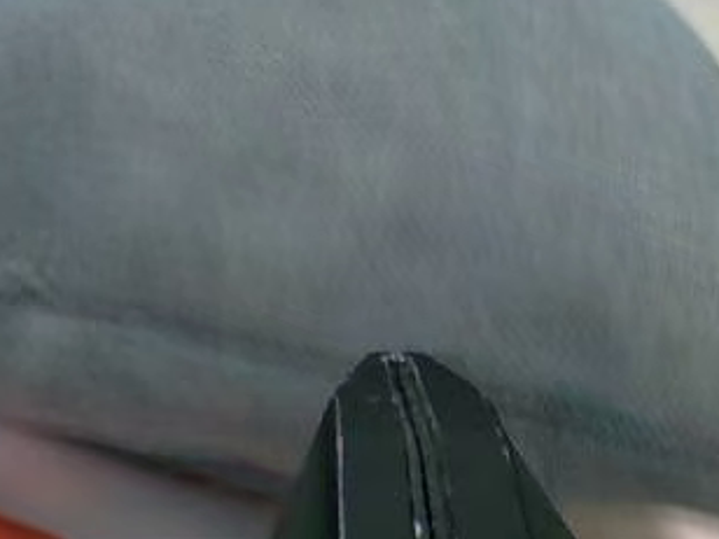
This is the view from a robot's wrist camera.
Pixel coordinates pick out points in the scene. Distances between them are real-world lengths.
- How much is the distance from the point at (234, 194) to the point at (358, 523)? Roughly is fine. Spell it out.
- Six centimetres.
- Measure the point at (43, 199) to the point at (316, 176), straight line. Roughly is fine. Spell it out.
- Four centimetres.
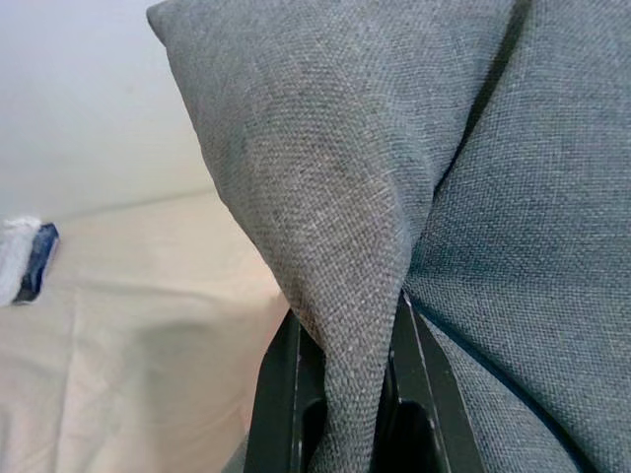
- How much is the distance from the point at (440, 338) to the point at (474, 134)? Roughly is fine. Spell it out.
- Five centimetres.
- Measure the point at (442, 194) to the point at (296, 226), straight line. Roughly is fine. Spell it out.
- Four centimetres.
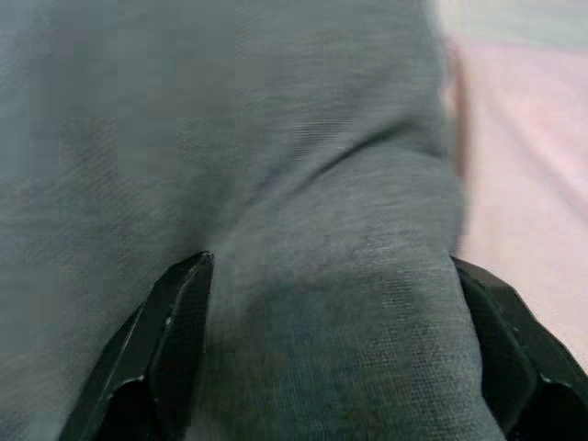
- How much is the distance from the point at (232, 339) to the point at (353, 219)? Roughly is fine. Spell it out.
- Four centimetres.
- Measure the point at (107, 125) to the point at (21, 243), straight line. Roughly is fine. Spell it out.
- Three centimetres.
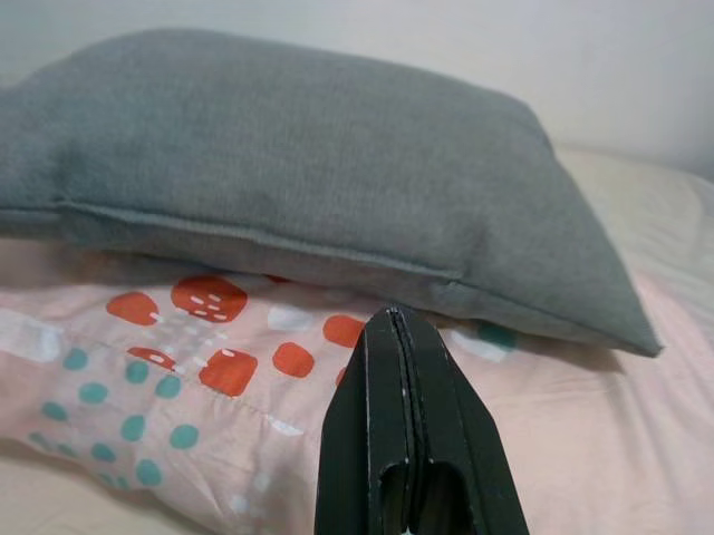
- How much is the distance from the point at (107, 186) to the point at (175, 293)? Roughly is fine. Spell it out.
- Eight centimetres.
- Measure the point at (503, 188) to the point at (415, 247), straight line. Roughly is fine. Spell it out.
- Seven centimetres.
